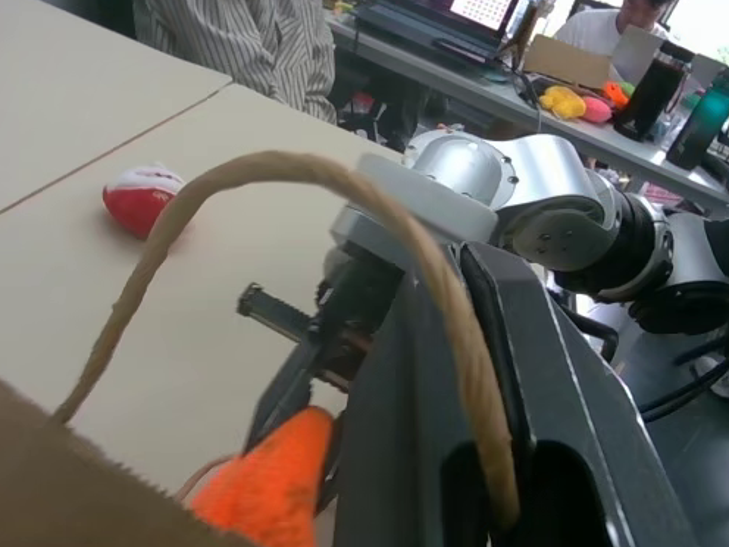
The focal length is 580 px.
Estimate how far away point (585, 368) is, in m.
0.07
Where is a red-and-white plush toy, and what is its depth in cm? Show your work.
Location: (138, 194)
Edge pixels: (118, 222), (157, 165)
Size in the image = √((157 - 118)² + (222 - 165)²) = 69 px
True size ≈ 5.0 cm
Distance = focal length × true size / size in the image = 580 × 5.0 / 69 = 42.0 cm
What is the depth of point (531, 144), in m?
0.31
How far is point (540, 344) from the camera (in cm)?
6.6
